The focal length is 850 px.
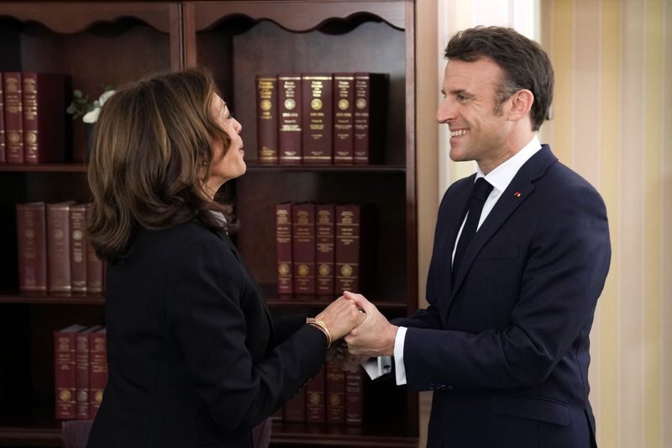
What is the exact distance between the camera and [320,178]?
3.42m

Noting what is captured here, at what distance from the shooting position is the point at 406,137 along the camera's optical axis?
301 cm

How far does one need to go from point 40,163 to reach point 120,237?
5.33ft

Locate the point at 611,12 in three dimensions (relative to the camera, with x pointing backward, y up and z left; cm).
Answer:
(-332, 83, -108)

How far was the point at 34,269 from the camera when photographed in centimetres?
324

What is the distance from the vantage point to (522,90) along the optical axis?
2.11 m

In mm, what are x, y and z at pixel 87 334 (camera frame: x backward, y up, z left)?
(-3250, -422, 952)

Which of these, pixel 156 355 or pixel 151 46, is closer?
pixel 156 355

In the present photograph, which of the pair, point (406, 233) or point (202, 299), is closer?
point (202, 299)

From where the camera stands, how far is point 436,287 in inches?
88.7

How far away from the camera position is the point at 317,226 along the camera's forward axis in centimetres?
312

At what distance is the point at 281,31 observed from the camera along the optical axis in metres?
3.38

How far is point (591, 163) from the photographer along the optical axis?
340 cm

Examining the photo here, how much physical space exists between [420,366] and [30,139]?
1.89 m

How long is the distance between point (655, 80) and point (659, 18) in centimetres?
23

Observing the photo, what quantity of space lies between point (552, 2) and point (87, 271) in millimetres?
2096

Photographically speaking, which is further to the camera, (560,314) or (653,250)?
(653,250)

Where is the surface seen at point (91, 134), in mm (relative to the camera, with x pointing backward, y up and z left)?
(-3207, 340, 924)

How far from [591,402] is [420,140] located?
1.28 m

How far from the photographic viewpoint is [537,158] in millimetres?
2086

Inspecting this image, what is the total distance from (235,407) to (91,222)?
1.67 ft
